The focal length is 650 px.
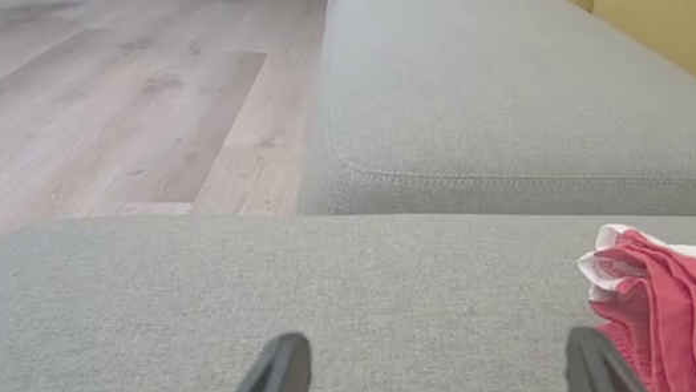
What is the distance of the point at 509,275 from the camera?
0.365m

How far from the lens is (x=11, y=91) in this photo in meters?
2.001

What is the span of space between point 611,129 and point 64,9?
293.8 centimetres

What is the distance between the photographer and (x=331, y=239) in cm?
42.4

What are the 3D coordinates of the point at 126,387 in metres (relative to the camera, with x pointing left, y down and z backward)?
(0.098, 0.086, -0.294)

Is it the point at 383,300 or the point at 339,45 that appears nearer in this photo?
the point at 383,300

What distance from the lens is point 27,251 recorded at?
43.1 cm

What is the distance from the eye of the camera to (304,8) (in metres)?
3.281

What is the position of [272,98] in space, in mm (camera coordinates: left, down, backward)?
(208, -272, -1972)

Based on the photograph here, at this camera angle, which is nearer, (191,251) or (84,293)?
(84,293)

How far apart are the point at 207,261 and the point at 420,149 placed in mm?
299

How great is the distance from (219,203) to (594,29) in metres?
0.773

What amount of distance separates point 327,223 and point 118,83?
1.783 m

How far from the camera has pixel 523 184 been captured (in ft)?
2.026

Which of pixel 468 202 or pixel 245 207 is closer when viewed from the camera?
pixel 468 202

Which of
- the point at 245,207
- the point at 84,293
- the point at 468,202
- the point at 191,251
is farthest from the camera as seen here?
the point at 245,207

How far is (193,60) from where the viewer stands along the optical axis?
92.02 inches

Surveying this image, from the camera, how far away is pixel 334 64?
976 millimetres

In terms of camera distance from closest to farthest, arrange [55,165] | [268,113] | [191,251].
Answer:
[191,251], [55,165], [268,113]

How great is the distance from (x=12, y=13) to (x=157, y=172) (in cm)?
194.4

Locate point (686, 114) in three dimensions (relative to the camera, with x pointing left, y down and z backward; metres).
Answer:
(-0.380, -0.094, -0.707)

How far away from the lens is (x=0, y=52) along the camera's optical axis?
2.384 metres

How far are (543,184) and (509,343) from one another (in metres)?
0.344
